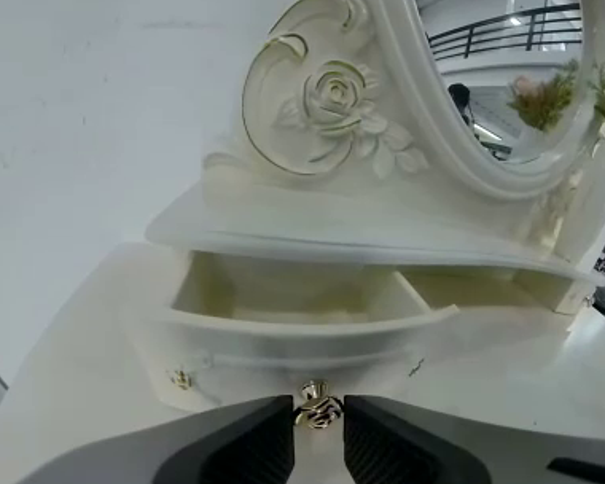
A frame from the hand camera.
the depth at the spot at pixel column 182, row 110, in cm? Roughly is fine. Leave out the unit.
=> 23
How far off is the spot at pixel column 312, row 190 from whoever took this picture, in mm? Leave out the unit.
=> 260
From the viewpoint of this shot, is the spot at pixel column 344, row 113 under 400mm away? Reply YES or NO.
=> YES
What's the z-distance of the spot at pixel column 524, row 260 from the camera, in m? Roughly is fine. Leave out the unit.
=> 0.21
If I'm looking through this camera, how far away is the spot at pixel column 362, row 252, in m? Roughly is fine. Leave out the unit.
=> 0.15
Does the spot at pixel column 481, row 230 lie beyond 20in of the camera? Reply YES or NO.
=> NO
